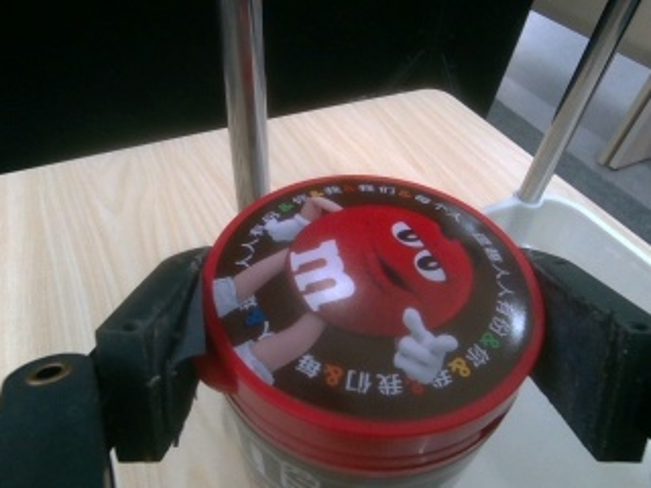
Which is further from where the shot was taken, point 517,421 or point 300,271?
point 517,421

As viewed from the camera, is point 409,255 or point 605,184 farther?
point 605,184

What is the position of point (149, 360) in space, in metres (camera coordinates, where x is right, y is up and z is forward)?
(-0.026, -0.017, 0.064)

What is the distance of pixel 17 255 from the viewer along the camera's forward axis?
29.7 cm

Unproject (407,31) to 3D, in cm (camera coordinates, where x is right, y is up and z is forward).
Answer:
(19.2, 49.5, 102.6)

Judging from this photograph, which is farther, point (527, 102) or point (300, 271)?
point (527, 102)

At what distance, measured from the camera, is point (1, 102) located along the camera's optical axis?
628mm

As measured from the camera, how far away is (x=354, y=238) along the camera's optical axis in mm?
89

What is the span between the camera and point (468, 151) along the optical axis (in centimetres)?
41.6

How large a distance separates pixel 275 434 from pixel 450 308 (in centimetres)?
3.7

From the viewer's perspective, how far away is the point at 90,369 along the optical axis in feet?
0.202

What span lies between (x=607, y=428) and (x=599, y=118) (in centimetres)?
202.2

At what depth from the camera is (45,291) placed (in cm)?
27.9

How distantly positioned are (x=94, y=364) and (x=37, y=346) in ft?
0.770

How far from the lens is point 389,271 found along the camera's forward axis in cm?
8.4

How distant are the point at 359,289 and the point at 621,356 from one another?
0.042 meters

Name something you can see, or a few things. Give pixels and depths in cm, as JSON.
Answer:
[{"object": "red lid", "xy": [369, 306], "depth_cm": 7.9}]

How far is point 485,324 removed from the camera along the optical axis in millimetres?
78
